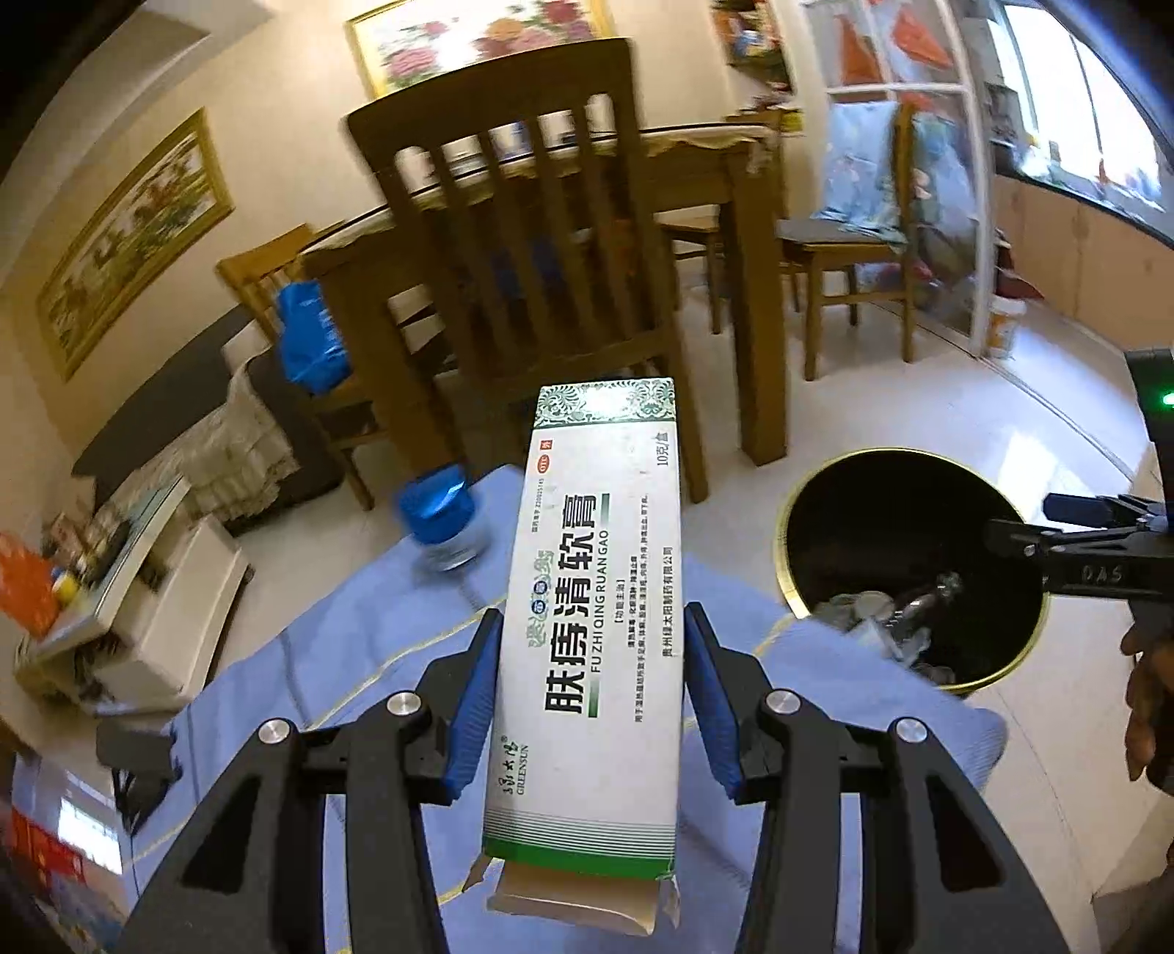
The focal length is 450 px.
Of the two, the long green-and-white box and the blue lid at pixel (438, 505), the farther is the blue lid.
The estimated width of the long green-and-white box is 44 millimetres.
